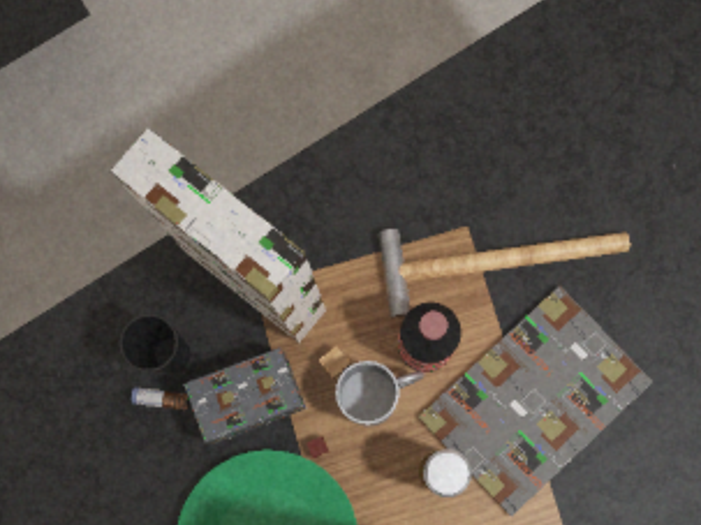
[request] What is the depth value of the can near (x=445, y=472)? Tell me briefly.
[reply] Around 88.8 cm.
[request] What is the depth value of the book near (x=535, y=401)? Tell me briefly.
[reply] Around 102.2 cm.
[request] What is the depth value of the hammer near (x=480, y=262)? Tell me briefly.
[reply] Around 105.3 cm.
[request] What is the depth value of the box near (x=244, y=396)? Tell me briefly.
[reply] Around 98.4 cm.
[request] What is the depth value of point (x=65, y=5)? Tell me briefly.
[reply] Around 213.1 cm.
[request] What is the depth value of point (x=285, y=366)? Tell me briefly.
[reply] Around 99.1 cm.
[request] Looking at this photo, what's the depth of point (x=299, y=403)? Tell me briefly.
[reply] 98.0 cm from the camera.
